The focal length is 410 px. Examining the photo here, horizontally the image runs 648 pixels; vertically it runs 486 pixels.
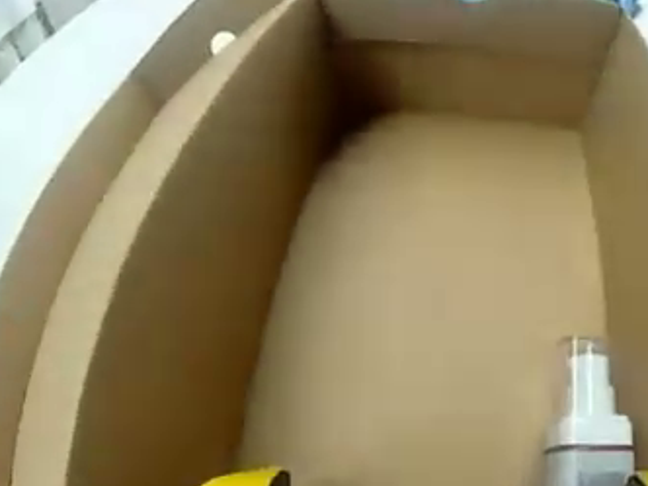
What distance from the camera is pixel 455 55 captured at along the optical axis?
0.195 m

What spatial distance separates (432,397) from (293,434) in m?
0.057

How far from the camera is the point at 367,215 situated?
198 mm

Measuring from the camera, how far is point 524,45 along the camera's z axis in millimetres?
177

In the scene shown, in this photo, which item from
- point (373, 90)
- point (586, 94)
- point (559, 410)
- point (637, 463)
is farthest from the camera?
point (373, 90)

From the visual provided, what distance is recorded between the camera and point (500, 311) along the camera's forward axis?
0.157 metres

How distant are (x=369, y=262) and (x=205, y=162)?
8.6 cm

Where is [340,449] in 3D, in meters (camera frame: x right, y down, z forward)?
(0.003, 0.076, 0.142)

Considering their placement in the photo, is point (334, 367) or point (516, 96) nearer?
point (334, 367)

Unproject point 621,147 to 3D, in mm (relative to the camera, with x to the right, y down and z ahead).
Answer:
(125, -47, 143)

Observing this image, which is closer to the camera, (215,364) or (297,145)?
(215,364)

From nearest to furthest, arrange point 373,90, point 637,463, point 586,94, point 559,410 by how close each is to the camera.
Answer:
point 637,463 < point 559,410 < point 586,94 < point 373,90

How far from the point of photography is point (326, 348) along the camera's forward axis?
0.166 meters

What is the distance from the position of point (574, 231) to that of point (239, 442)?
178mm

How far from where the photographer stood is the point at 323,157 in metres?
0.225

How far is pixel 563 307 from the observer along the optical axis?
0.496ft

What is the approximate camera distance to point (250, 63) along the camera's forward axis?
0.152 m

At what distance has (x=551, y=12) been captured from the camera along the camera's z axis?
0.514ft

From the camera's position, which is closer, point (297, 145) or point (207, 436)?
point (207, 436)

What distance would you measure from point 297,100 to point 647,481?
20.0cm

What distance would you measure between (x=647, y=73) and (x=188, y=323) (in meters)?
0.193

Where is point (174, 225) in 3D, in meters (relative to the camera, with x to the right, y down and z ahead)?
(-0.047, -0.007, 0.123)

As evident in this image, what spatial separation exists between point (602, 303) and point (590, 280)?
0.012 m
